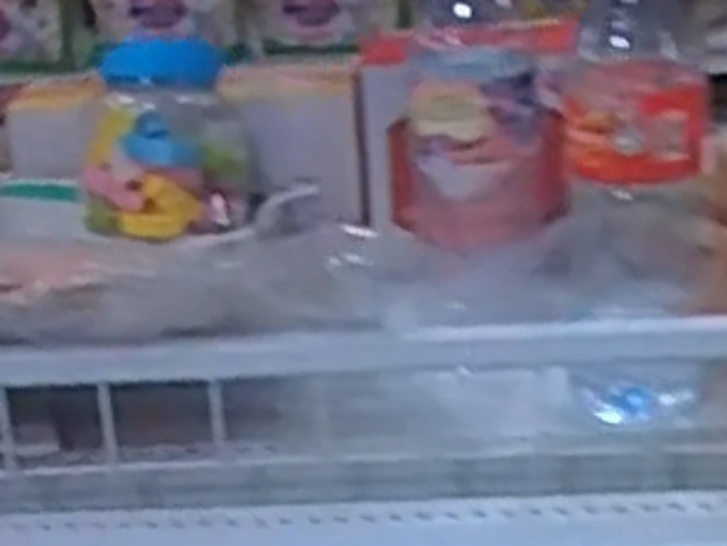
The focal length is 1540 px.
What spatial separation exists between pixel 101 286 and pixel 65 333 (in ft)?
0.093

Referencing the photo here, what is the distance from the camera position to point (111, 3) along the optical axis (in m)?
1.827

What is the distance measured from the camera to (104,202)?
86.1cm

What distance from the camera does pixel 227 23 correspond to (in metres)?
1.843

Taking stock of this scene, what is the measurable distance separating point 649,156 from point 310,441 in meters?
0.207

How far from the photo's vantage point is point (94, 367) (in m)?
0.700

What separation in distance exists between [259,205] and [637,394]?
0.266 metres

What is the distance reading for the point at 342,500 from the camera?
2.352ft

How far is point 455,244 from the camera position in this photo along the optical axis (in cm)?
87.2

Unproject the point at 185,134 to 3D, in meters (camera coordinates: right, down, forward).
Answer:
(-0.102, -0.080, 0.879)

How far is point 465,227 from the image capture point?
0.870 meters

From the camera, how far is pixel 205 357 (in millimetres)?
707

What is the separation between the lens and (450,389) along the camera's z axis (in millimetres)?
742

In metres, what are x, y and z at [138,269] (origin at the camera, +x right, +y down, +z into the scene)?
(-0.101, -0.002, 0.688)

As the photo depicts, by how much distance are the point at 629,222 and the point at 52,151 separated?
0.357 meters

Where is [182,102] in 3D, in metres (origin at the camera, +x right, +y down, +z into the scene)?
(-0.104, -0.098, 0.879)

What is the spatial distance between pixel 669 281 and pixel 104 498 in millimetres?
333

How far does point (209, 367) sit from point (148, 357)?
2.9 cm
